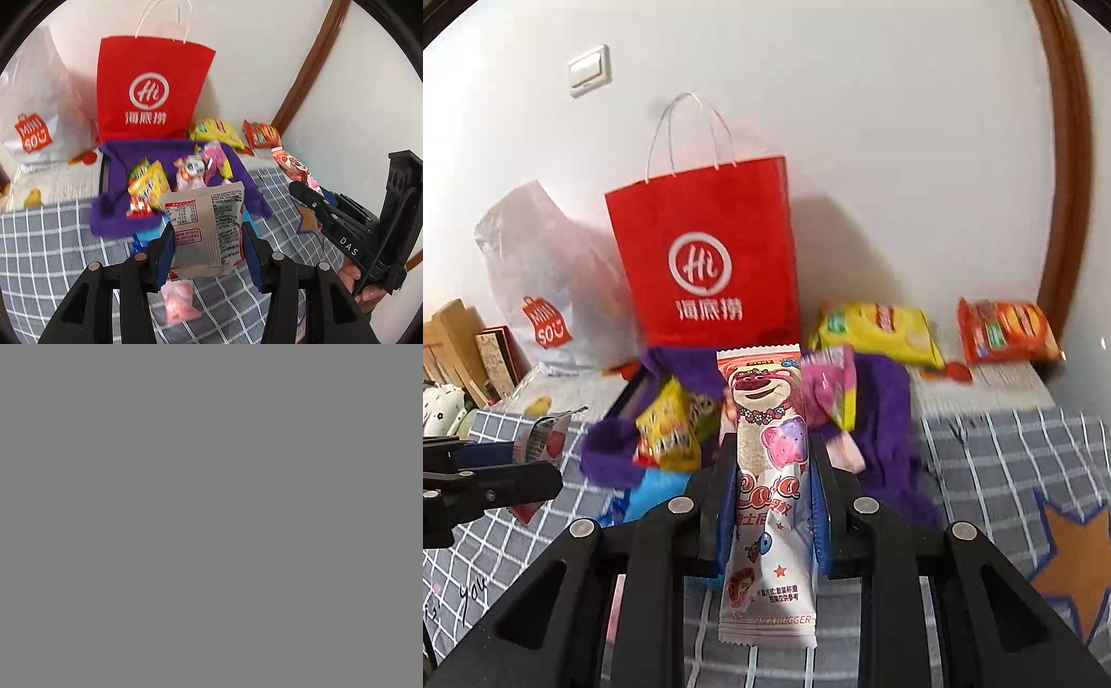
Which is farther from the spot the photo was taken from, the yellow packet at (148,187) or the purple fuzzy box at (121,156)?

the purple fuzzy box

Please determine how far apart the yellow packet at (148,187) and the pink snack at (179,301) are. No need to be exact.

7 inches

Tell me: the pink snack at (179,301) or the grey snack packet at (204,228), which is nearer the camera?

the grey snack packet

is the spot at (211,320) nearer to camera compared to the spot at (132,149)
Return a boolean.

true

